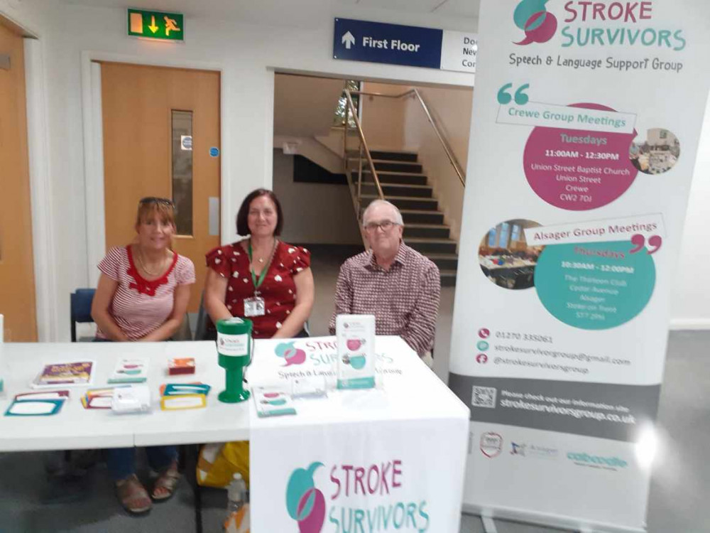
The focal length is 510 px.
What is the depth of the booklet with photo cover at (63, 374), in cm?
155.4
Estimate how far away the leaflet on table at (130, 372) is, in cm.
159.8
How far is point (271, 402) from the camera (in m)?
1.437
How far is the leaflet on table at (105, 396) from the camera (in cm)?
140.5
